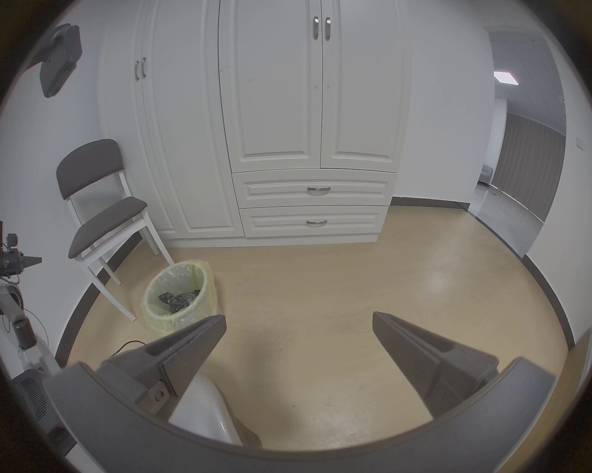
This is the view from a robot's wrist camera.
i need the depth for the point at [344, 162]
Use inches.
25.7
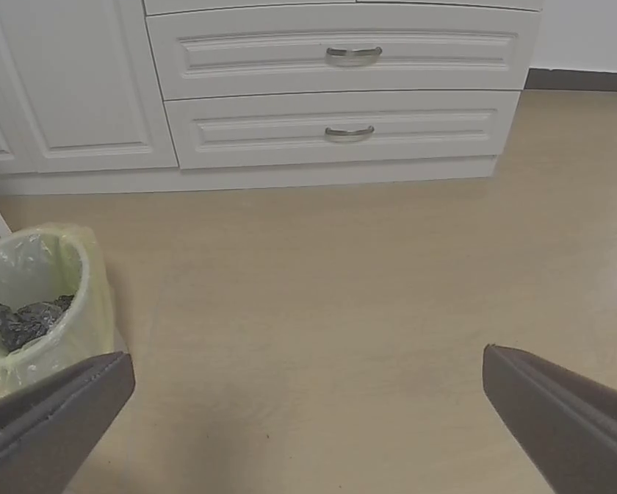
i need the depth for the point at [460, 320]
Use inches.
26.9
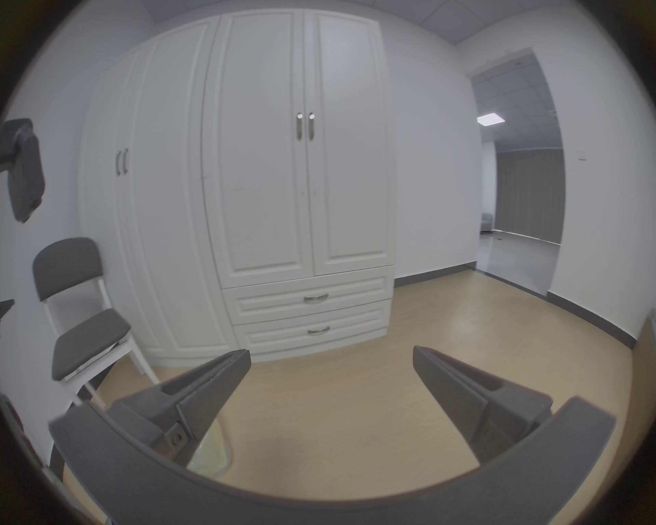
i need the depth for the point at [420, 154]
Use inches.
48.7
